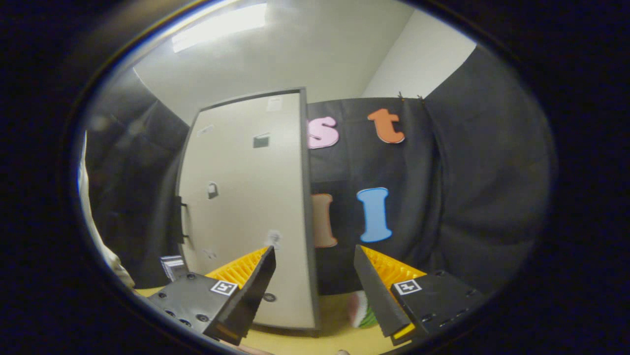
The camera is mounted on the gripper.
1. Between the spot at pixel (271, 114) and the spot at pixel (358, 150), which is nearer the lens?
spot at pixel (271, 114)
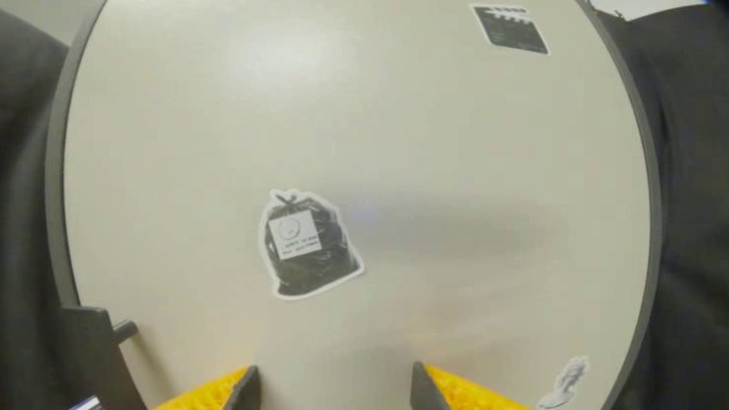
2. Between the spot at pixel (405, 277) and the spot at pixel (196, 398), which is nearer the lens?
spot at pixel (196, 398)
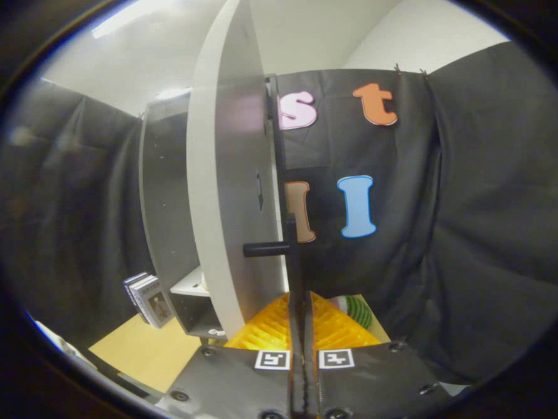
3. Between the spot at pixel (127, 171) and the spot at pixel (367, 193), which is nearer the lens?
spot at pixel (367, 193)
